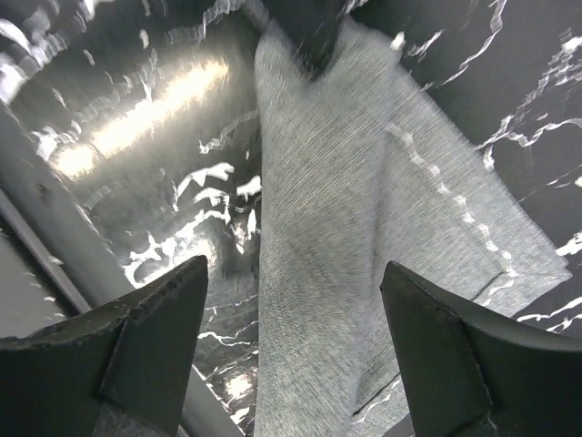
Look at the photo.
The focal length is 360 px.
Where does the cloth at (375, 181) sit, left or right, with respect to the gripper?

right

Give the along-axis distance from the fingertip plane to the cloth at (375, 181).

4.5 centimeters

